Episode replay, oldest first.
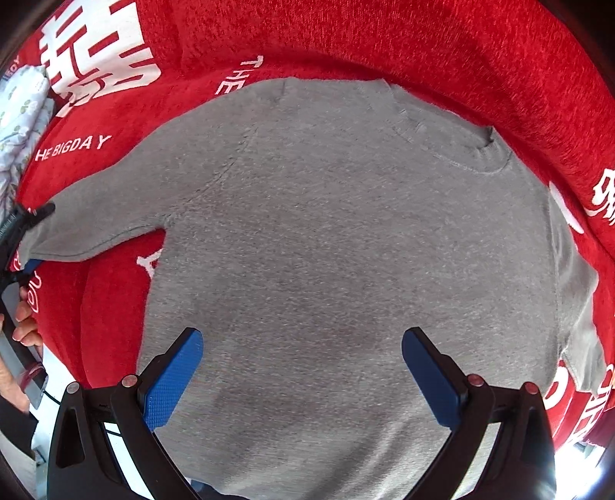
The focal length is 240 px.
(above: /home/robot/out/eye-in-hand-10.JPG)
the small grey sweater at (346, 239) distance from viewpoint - 16.0cm.
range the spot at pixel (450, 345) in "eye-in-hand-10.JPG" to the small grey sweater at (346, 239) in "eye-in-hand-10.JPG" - 11.5cm.
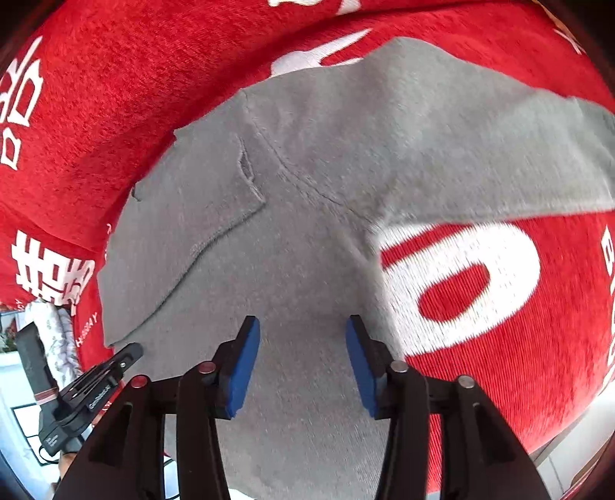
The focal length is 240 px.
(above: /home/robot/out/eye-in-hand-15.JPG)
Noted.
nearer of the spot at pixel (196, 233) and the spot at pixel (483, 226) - The spot at pixel (483, 226).
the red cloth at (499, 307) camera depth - 9.4cm.
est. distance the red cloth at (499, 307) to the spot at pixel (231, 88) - 33.5cm.
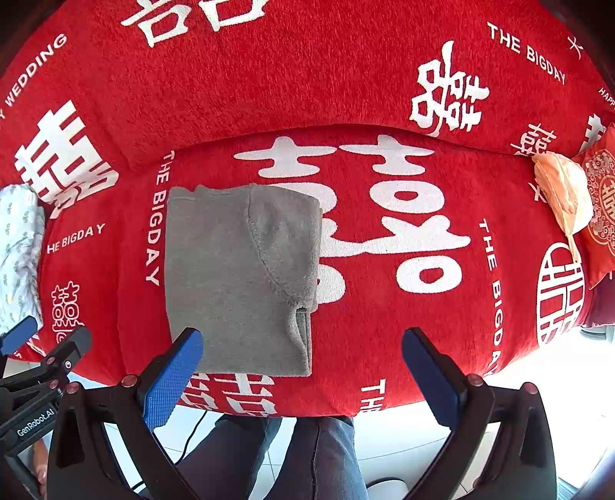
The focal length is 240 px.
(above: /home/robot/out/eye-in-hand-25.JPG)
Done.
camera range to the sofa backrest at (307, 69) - 27.9cm.
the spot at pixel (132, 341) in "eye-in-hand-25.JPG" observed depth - 37.9cm.
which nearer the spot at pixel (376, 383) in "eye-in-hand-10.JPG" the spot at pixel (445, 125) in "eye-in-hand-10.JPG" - The spot at pixel (376, 383) in "eye-in-hand-10.JPG".
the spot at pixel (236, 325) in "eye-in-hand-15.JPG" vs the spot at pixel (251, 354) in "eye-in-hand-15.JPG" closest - The spot at pixel (251, 354) in "eye-in-hand-15.JPG".
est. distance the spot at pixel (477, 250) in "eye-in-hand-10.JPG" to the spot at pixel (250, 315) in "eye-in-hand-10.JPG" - 18.7cm.
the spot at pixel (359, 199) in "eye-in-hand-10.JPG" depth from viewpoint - 16.5cm.
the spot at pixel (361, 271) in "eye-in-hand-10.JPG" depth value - 15.3cm.
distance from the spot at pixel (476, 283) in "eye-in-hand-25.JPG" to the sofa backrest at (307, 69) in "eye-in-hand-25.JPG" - 46.9cm.
